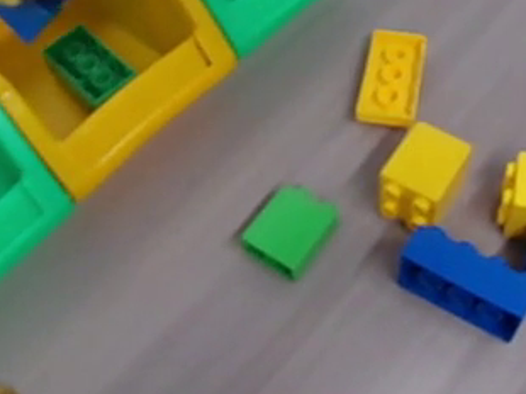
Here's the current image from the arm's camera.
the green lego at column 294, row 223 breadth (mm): 36
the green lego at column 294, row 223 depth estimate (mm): 344
